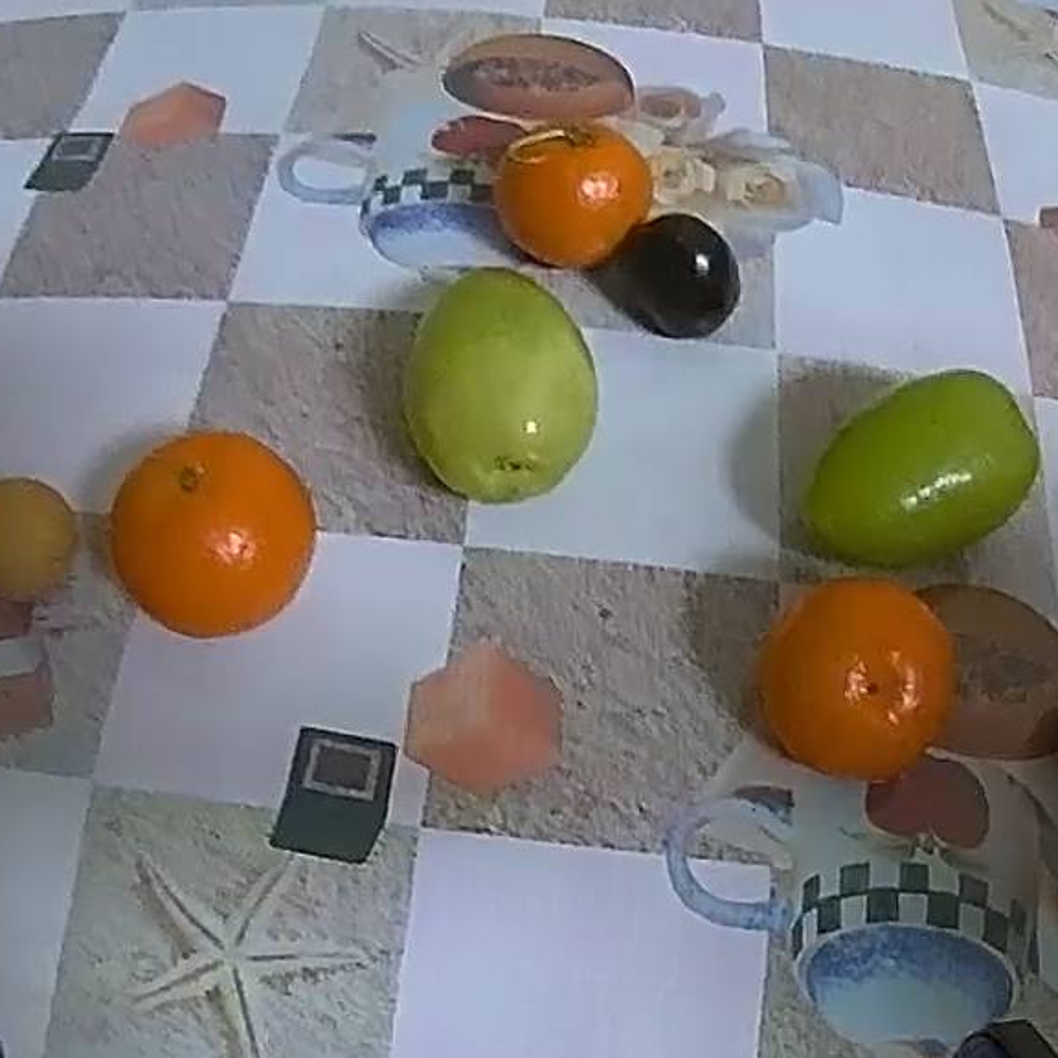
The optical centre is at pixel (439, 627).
### so where's the small brown longan relative to the camera? x, y, z please, in cm, axes x forward, y left, z up.
(21.9, 9.2, 3.1)

### Along the camera axes (x forward, y left, z up), how far is the dark plum from the camera in each direction? Give signed values in cm.
(23.7, -4.6, 9.2)

